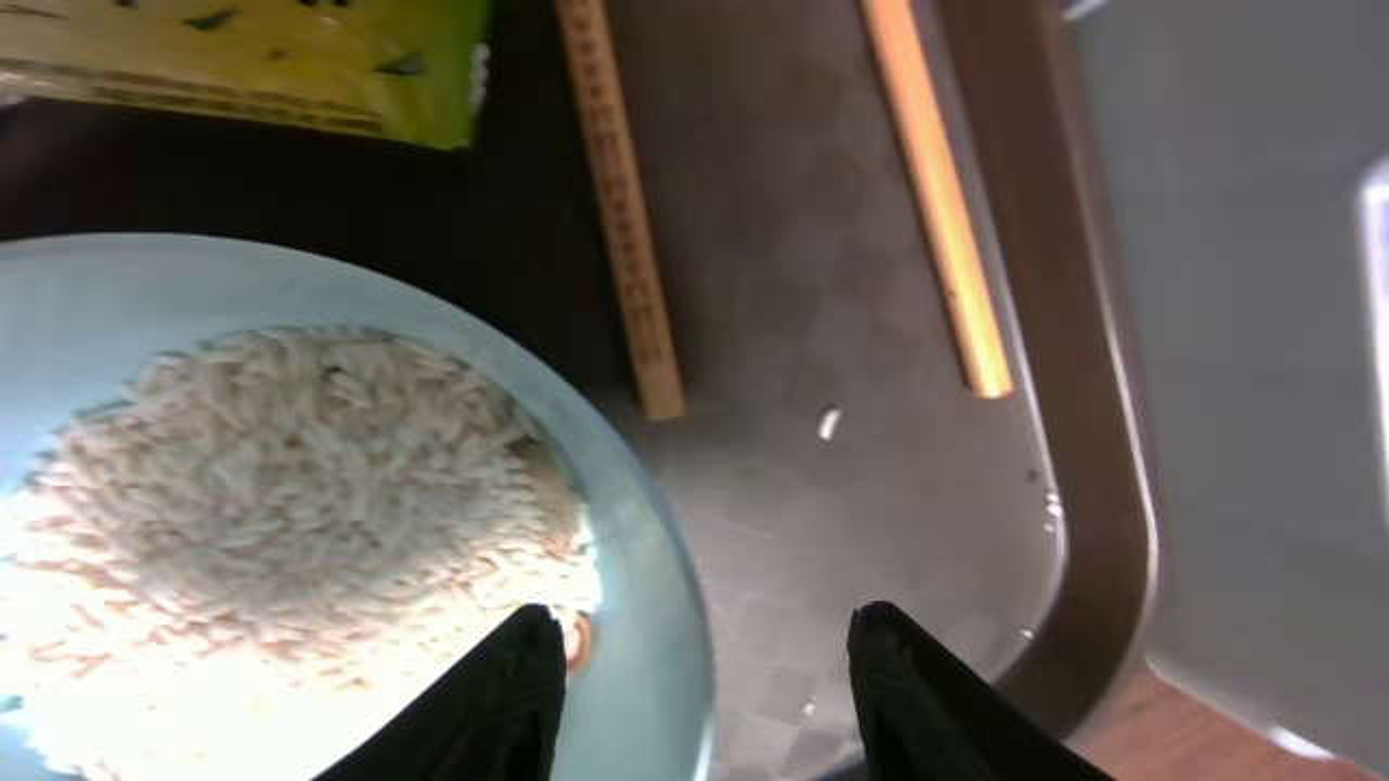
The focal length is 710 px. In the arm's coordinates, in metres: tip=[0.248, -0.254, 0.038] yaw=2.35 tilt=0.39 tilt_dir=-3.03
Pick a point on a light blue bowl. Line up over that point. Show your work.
Light blue bowl: pixel (113, 300)
Where the gripper would land: (658, 571)
Gap right in the image ≈ -0.074 m
Gap up in the image ≈ 0.045 m
Image right, in the arm's axes = (cos(yaw), sin(yaw)) = (cos(2.35), sin(2.35)) = (-0.703, 0.711)
Image up, in the arm's axes = (-sin(yaw), cos(yaw)) = (-0.711, -0.703)
Move = gap right * image right + gap up * image up = -0.074 * (-0.703, 0.711) + 0.045 * (-0.711, -0.703) = (0.020, -0.084) m
New position = tip + move = (0.248, -0.254) + (0.020, -0.084) = (0.268, -0.338) m
Length of the move = sqrt(0.020^2 + (-0.084)^2) = 0.086 m
Lined up before the move (within 0.02 m)? 0.086 >= 0.02, so no
